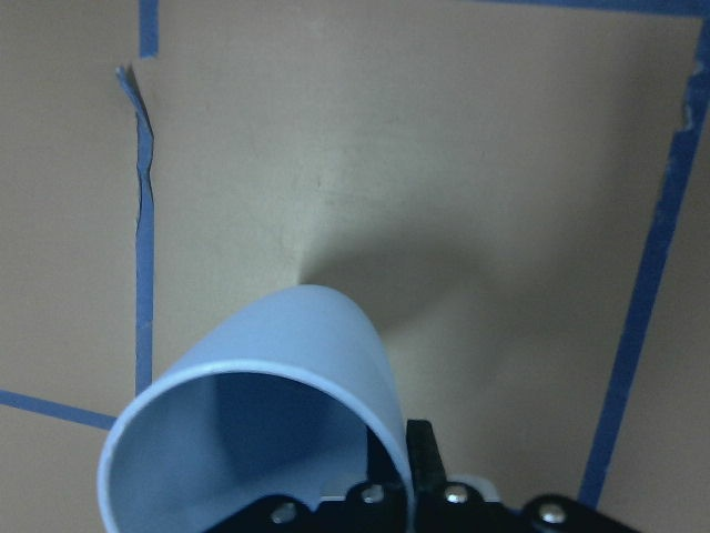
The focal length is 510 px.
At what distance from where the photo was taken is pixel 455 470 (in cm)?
26.3

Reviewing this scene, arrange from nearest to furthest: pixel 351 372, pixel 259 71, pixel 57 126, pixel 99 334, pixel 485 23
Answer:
pixel 351 372 → pixel 485 23 → pixel 259 71 → pixel 57 126 → pixel 99 334

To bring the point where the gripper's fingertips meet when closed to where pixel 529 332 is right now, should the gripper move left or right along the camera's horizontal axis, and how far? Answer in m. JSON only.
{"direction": "right", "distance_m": 0.067}

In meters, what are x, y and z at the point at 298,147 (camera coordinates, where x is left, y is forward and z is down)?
(0.028, 0.240, -0.057)

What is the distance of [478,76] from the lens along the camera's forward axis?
0.714 ft

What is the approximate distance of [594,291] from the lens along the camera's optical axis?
0.752ft

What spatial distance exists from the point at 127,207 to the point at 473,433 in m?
0.21

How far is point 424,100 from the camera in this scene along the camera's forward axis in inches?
8.83

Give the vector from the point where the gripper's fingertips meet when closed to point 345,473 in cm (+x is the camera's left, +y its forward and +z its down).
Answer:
(1.7, 2.3, 1.5)

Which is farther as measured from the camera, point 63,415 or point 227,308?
point 63,415

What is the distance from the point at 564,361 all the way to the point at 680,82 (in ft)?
0.41

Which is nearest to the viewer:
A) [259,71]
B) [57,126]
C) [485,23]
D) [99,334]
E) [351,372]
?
[351,372]

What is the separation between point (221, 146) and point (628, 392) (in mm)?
223

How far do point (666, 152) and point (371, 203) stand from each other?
0.12 m

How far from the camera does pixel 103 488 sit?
0.12 metres

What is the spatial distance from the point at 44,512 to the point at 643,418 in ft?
1.16

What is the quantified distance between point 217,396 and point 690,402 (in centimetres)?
20.7

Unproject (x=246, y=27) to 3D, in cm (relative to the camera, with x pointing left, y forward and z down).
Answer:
(5.0, 23.1, -10.9)

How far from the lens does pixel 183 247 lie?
10.38 inches

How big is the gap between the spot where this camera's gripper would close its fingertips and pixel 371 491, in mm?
49

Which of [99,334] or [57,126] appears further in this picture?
[99,334]

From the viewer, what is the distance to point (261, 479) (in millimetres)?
179

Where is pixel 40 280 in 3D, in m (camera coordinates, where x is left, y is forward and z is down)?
(0.176, 0.285, 0.006)

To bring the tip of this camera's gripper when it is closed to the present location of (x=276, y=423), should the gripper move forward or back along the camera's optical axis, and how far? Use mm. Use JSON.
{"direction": "forward", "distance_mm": 44}

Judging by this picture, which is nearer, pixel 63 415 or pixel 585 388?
pixel 585 388

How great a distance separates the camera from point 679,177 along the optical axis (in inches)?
8.35

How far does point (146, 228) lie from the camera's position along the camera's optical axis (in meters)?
0.27
